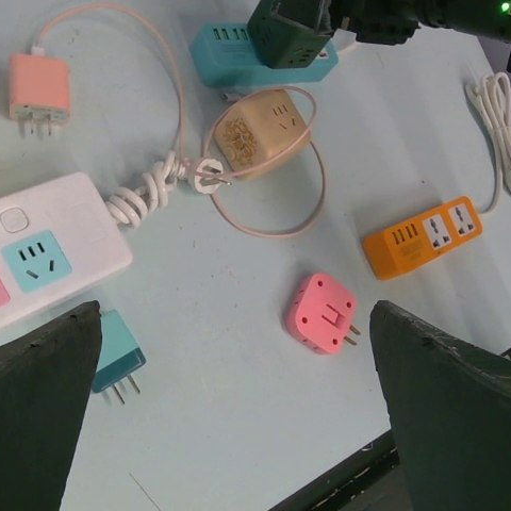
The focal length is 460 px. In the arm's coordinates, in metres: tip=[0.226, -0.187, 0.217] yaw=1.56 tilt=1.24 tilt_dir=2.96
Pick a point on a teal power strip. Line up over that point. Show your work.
Teal power strip: at (225, 59)
Spot straight below the gripper: (115, 366)
Error right in the picture ≈ 0.073 m
Error up in the picture ≈ 0.278 m
Picture right, in the arm's axes = (cos(yaw), sin(yaw)) = (cos(1.56), sin(1.56)) = (0.011, 1.000)
Picture up, in the arm's axes = (-sin(yaw), cos(yaw)) = (-1.000, 0.011)
Move = error right × picture right + error up × picture up = 0.073 × (0.011, 1.000) + 0.278 × (-1.000, 0.011) = (-0.277, 0.076) m
Target = tip + move = (0.226, -0.187) + (-0.277, 0.076) = (-0.051, -0.111) m
Distance to move = √((-0.277)² + 0.076²) = 0.287 m
Lined up already (within 0.02 m)? 0.287 ≥ 0.02, so no
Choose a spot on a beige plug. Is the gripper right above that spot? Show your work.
Beige plug: at (263, 125)
Spot straight below the gripper: (115, 366)
Error right in the picture ≈ 0.099 m
Error up in the picture ≈ 0.200 m
Picture right, in the arm's axes = (cos(yaw), sin(yaw)) = (cos(1.56), sin(1.56)) = (0.011, 1.000)
Picture up, in the arm's axes = (-sin(yaw), cos(yaw)) = (-1.000, 0.011)
Move = error right × picture right + error up × picture up = 0.099 × (0.011, 1.000) + 0.200 × (-1.000, 0.011) = (-0.199, 0.101) m
Target = tip + move = (0.226, -0.187) + (-0.199, 0.101) = (0.027, -0.086) m
Distance to move = √((-0.199)² + 0.101²) = 0.223 m
Lined up (within 0.02 m)? 0.223 ≥ 0.02, so no
